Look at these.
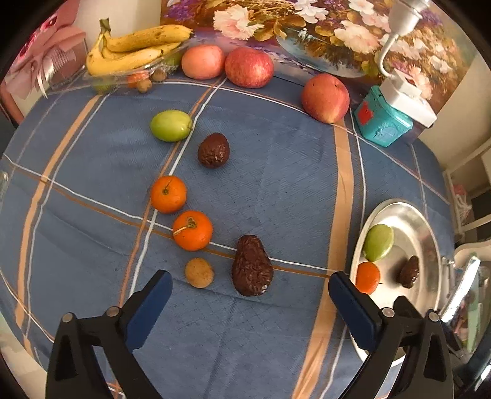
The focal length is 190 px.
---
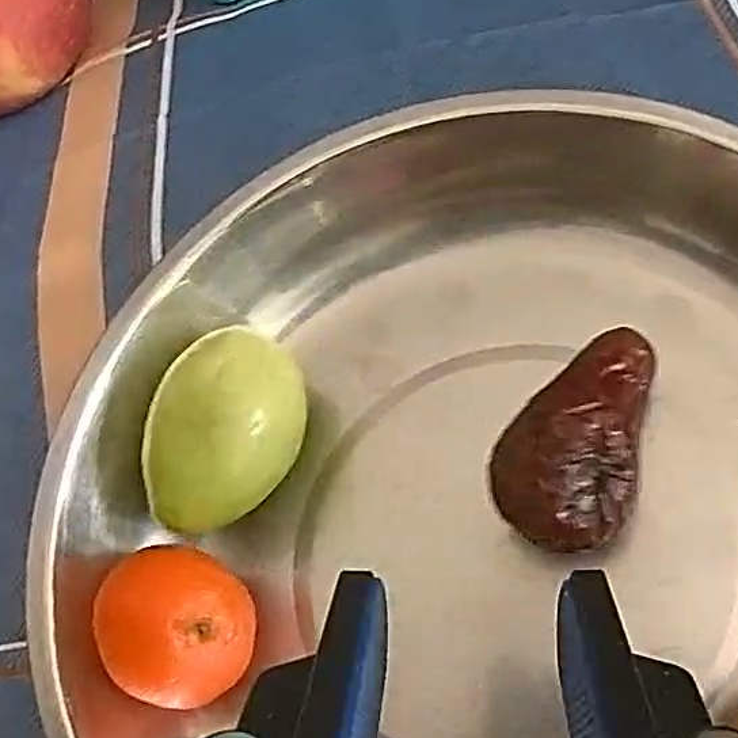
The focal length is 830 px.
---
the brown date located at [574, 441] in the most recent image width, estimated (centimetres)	3
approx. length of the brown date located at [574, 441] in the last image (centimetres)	4
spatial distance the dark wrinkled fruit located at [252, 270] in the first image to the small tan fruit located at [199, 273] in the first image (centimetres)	4
